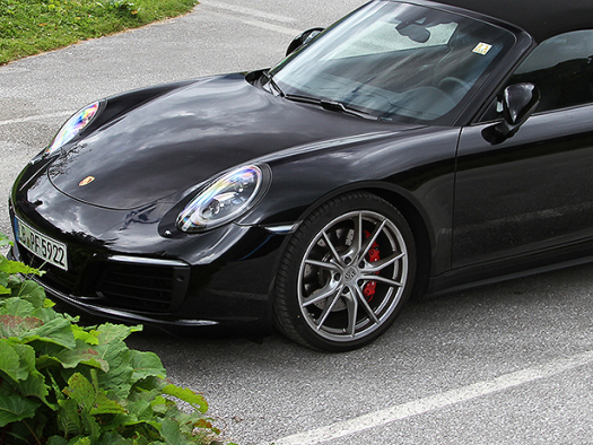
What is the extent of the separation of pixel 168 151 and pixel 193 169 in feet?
0.78

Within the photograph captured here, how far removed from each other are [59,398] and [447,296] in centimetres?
256

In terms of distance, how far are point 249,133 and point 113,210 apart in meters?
0.71

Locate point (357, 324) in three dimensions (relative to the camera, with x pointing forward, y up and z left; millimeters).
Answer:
(5039, -424, -254)

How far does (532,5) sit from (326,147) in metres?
1.51

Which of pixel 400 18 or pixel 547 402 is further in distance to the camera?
pixel 400 18

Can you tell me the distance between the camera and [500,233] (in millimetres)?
5281

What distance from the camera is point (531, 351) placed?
199 inches

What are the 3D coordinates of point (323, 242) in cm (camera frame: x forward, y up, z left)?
(483, -8, -11)

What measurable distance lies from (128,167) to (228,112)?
628 millimetres

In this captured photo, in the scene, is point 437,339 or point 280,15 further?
point 280,15

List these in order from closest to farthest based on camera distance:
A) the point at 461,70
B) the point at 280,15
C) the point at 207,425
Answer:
the point at 207,425, the point at 461,70, the point at 280,15

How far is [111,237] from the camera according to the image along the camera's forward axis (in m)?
4.77

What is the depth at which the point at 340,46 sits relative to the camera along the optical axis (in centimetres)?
599

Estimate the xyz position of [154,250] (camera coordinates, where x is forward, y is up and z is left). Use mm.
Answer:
(4703, -107, 559)

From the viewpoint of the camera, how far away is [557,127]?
5.40 metres

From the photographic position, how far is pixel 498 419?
452cm

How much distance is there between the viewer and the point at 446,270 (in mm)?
5183

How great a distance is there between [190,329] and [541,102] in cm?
196

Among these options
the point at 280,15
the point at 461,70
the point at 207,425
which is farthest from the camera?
the point at 280,15

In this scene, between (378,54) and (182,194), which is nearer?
(182,194)

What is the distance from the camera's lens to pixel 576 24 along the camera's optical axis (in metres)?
5.66

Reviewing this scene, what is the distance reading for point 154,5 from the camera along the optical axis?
449 inches
